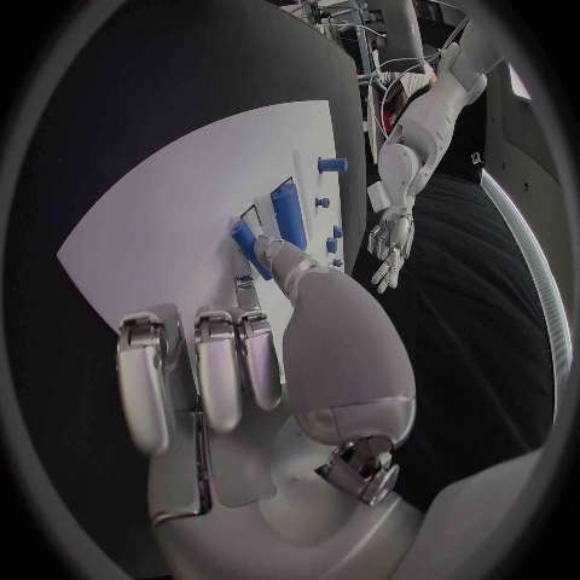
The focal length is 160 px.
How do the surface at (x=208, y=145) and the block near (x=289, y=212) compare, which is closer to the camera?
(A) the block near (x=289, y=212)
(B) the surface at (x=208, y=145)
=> (B) the surface at (x=208, y=145)
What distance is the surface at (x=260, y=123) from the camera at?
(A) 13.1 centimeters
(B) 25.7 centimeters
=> (A) 13.1 centimeters
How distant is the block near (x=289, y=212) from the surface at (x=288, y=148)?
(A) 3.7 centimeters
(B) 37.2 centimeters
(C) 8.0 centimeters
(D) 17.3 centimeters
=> (C) 8.0 centimeters
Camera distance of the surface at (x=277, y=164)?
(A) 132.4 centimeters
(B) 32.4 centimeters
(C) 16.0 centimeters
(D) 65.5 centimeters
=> (C) 16.0 centimeters
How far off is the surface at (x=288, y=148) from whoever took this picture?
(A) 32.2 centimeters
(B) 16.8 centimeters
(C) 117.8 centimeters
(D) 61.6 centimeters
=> (B) 16.8 centimeters
